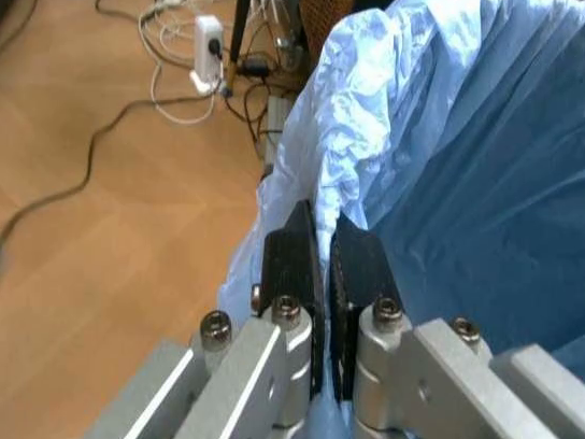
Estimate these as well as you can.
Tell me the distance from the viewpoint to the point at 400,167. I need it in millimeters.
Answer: about 166 mm
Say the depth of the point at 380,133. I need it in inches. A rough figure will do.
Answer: about 4 in
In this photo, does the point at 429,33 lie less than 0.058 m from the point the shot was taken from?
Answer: no
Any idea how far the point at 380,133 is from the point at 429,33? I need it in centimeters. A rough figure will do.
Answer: about 3 cm
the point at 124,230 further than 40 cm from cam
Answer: yes
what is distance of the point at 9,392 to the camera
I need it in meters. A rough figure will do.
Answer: about 0.54 m
